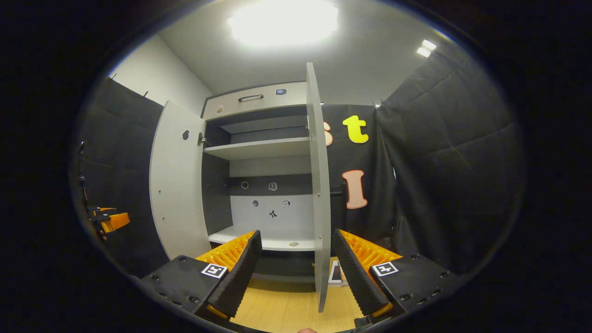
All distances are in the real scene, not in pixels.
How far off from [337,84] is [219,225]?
1.73 m

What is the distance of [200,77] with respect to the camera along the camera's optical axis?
1170mm

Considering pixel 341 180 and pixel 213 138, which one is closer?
pixel 213 138

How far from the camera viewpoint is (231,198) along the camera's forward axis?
0.75 metres

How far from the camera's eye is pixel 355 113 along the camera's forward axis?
43.88 inches

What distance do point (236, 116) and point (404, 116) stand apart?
970mm

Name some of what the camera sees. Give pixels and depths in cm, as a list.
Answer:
- dark handle (250,97): 53.0 cm

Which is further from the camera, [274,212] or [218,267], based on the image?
[274,212]

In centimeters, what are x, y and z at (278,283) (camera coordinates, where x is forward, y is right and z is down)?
(43.4, -7.4, 51.5)

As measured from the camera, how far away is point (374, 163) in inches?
40.20

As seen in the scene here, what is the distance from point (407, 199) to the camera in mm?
787

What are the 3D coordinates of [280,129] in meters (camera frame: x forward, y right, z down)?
(0.761, -0.086, -0.245)

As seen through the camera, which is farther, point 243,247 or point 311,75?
point 311,75

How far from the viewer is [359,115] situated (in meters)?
1.10

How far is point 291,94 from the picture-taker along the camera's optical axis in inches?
20.90

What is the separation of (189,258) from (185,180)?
52.9 centimetres

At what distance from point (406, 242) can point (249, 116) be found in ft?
4.12

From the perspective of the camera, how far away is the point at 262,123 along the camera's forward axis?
26.19 inches
